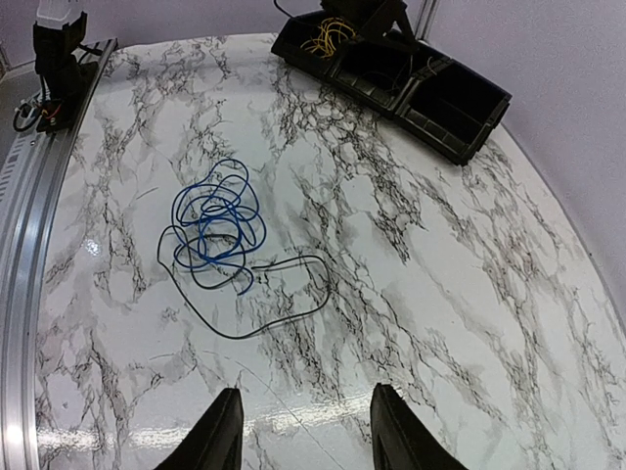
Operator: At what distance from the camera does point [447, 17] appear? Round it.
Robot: 63 cm.
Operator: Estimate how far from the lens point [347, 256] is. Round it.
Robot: Depth: 34 cm.
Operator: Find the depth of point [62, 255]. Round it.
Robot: Looks like 30 cm.
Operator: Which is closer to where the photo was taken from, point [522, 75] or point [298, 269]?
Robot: Point [298, 269].
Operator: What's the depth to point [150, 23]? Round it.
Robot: Close to 58 cm.
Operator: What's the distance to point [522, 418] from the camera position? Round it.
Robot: I'd say 25 cm.
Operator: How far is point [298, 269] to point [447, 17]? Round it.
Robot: Just about 71 cm.
